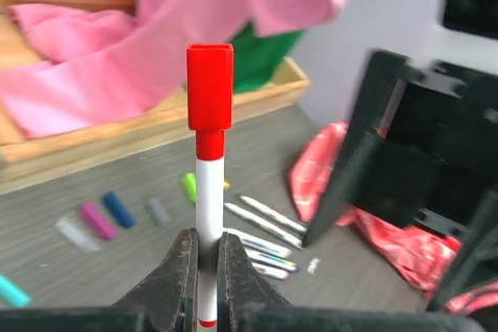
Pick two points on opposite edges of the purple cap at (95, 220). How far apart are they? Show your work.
Physical size ≈ 4.2 cm
Endpoints: (82, 205), (112, 238)
Size in pixels = √((112 - 82)² + (238 - 205)²) = 45 px
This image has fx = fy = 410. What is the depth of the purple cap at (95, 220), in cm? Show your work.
Depth = focal length × physical size / size in pixels = 410 × 4.2 / 45 = 38.3 cm
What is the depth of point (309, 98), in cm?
81.0
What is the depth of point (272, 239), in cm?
51.7
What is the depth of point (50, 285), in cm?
33.2
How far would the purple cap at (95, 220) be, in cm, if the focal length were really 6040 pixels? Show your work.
Depth = focal length × physical size / size in pixels = 6040 × 4.2 / 45 = 563.7 cm
